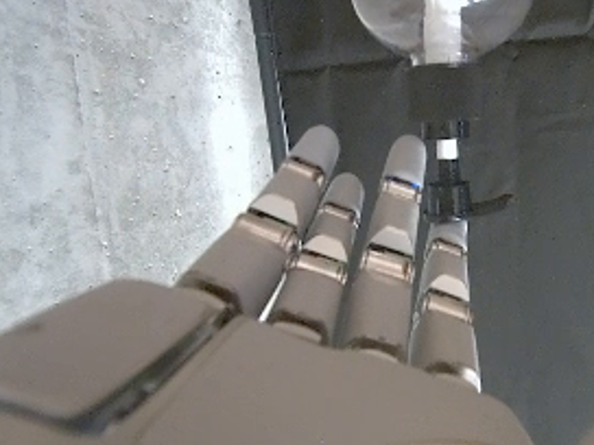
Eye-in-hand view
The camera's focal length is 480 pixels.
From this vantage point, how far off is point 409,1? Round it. Roughly 7in.
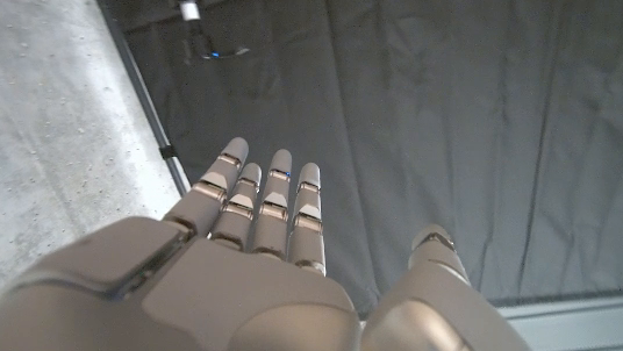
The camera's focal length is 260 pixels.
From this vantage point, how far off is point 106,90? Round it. Roughly 23in.
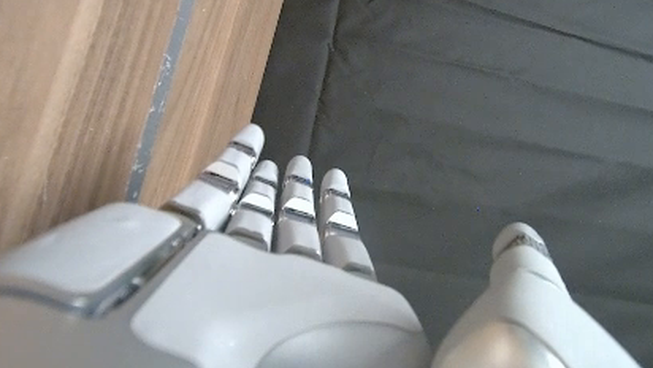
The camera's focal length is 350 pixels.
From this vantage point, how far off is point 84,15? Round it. Roughly 6in.
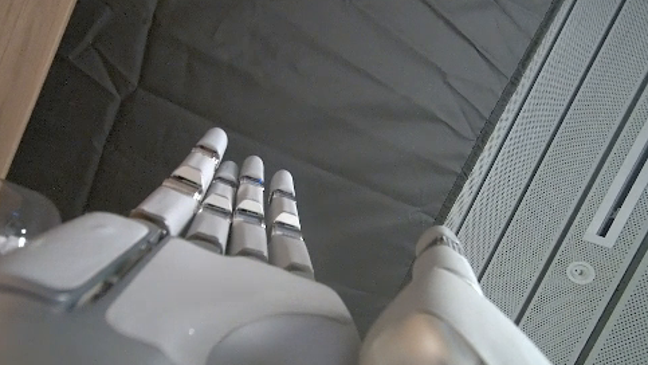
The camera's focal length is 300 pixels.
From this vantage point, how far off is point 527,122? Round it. Roughly 43in.
